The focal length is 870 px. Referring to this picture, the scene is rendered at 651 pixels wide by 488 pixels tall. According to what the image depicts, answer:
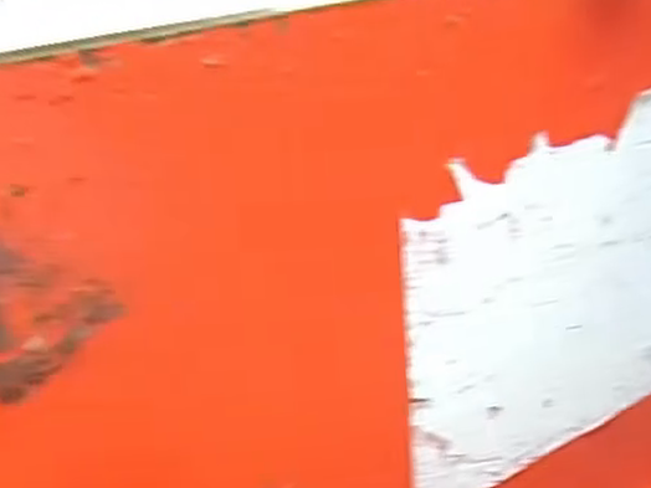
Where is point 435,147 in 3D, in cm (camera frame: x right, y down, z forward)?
(3.8, -3.2, 30.2)

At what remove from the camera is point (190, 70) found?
0.810 ft

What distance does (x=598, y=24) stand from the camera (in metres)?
0.324

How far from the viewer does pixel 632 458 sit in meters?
0.488

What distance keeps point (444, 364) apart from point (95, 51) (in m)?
0.180

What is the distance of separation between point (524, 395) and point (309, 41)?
0.642 feet

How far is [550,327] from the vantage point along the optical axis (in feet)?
1.228

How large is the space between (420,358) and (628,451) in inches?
8.72

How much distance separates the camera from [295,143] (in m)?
0.272

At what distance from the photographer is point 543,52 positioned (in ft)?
1.029

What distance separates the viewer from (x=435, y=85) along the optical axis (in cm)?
29.2

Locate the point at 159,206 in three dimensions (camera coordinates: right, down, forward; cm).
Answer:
(-4.5, -0.9, 25.5)

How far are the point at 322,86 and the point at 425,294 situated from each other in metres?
0.094

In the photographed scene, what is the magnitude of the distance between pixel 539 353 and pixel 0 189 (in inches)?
9.21

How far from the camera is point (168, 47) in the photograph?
242mm

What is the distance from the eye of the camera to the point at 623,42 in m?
0.335

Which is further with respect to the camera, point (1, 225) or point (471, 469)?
point (471, 469)

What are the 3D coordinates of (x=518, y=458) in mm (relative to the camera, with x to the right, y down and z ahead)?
(92, 102, 396)

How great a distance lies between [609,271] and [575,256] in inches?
1.16
